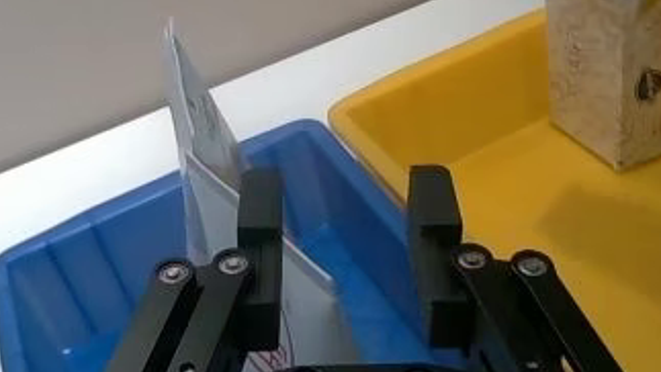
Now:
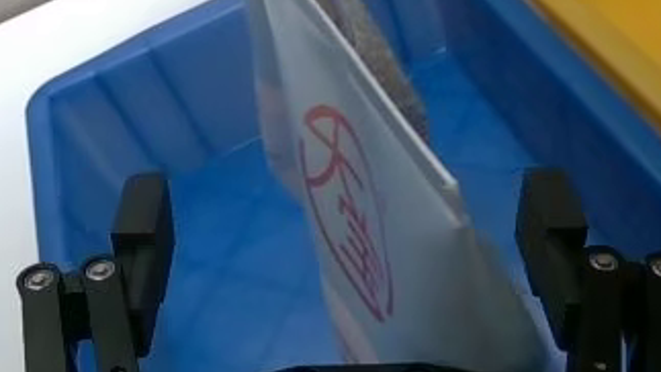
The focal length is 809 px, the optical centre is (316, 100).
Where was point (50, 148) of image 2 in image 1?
[10, 307]
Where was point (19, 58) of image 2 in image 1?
out of view
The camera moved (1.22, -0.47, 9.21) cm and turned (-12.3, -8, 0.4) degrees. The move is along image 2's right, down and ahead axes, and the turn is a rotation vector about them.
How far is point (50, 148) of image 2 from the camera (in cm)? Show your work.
Same point in image 1: (10, 307)
Lens distortion: small
With the camera's turn undone = (10, 307) rotated by (12.3, 8, -0.4) degrees = (142, 126)
Disparity in x = 142 − 50 = 92 px
Pixels from centre = 142 − 316 = -174 px
Depth = (focal length × move right − pixels from centre × move ahead) / disparity = (809 × 1.22 − (-174) × 9.21) / 92 = (986.98 − (-1602.54)) / 92 = 2589.52 / 92 = 28.1 cm
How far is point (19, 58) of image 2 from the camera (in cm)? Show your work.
Same point in image 1: out of view, so can't triangulate
Depth ≈ 44.7 cm
